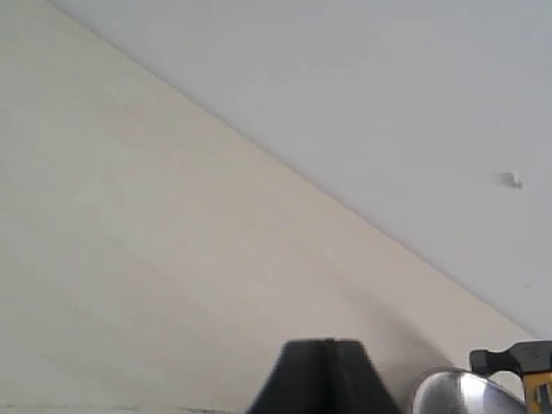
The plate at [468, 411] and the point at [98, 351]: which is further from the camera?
the plate at [468, 411]

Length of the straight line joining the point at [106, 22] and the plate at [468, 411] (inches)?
18.9 inches

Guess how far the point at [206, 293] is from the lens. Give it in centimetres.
46.1 centimetres

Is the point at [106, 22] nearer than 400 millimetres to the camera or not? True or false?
false

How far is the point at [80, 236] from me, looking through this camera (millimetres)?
438 millimetres

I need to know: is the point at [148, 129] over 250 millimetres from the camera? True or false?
true

